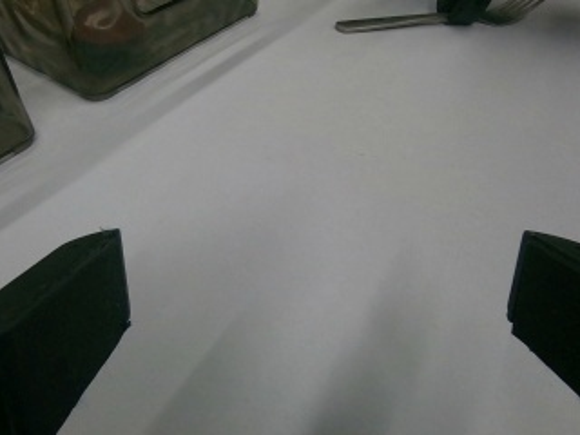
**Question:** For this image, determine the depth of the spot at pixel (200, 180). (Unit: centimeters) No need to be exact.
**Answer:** Around 17 centimeters

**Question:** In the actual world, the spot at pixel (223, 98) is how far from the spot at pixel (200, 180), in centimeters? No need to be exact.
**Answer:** Around 6 centimeters

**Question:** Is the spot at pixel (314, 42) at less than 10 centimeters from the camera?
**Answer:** No

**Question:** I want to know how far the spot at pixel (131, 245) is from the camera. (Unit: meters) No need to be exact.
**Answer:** Around 0.15 meters

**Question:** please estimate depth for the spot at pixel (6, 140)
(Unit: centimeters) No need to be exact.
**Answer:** Around 16 centimeters

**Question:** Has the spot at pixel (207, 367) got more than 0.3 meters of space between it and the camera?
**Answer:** No

